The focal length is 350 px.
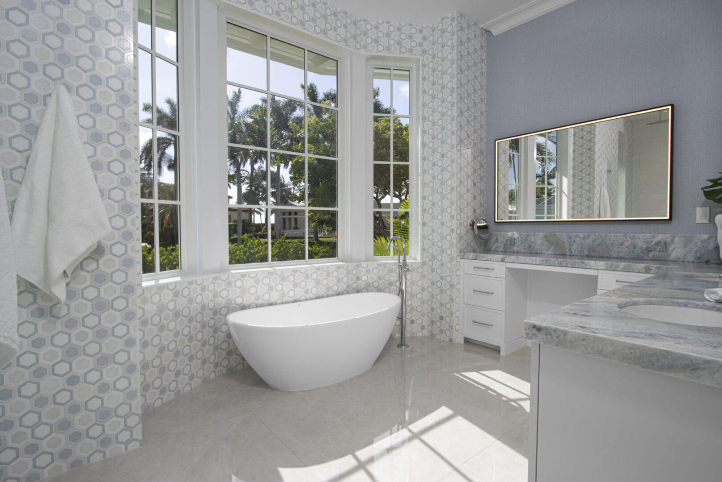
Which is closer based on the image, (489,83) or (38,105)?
(38,105)

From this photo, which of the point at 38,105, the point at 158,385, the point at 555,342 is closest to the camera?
the point at 555,342

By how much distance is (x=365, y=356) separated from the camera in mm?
2486

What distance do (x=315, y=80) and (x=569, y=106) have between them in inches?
84.5

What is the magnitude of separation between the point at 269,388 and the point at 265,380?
0.28 feet

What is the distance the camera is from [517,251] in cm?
321

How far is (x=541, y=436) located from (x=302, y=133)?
2.85 m

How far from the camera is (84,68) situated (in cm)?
158

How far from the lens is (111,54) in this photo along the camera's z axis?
1.64 meters

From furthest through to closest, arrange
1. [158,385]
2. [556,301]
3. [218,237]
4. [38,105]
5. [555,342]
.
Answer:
[556,301]
[218,237]
[158,385]
[38,105]
[555,342]

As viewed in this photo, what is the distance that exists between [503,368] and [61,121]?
9.79ft

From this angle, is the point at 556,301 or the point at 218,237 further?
the point at 556,301

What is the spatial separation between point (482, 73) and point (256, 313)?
2977 mm

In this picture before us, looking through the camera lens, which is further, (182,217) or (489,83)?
(489,83)

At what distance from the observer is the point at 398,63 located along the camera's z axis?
3408 mm

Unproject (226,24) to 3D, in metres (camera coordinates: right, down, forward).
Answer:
(-1.00, -1.61, 2.63)

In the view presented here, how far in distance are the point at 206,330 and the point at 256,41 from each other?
7.32 feet

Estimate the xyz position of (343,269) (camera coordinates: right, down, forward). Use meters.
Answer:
(-0.15, 0.25, 3.09)

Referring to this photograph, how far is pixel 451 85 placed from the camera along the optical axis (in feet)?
10.4

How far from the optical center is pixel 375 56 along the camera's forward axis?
130 inches

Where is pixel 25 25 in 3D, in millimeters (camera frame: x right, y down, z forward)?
(-1379, -886, 1458)

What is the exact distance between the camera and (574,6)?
2820 millimetres

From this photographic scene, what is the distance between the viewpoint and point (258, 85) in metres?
2.83
